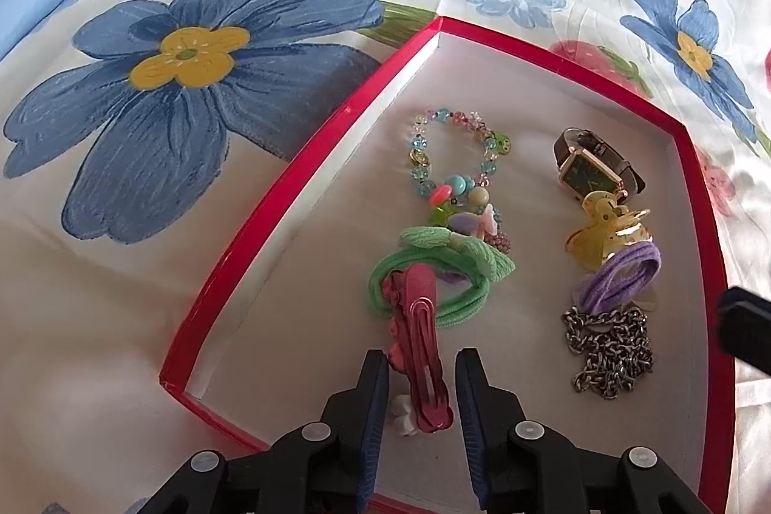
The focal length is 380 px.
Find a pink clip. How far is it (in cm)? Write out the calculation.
Pixel: (409, 289)
Edges: (405, 269), (426, 432)
Apparent span = sqrt((426 - 405)^2 + (432 - 269)^2) = 164 px
Physical span ≈ 5.6 cm
Distance from the camera = focal length * physical span / apparent span = 380 * 5.6 / 164 = 13.0 cm
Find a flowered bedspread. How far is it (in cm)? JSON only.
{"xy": [112, 155], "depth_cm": 13.9}
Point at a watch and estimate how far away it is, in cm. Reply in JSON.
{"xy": [588, 163], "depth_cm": 18.1}
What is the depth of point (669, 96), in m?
0.29
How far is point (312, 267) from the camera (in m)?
0.15
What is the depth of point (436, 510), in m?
0.11
